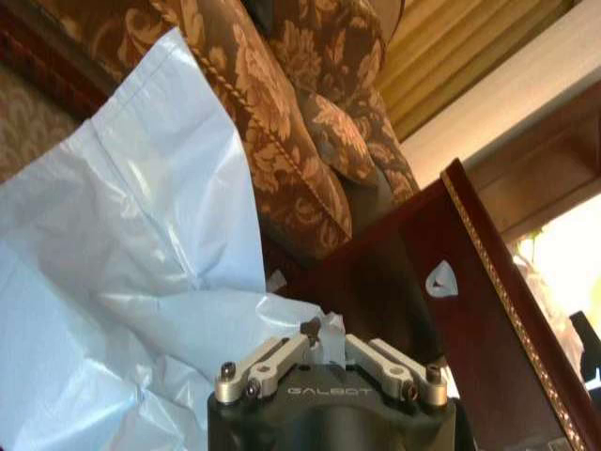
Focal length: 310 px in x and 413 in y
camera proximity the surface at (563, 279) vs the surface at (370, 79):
The surface at (370, 79).
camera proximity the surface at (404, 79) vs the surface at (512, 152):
The surface at (512, 152).
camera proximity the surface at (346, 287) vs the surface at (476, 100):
The surface at (346, 287).
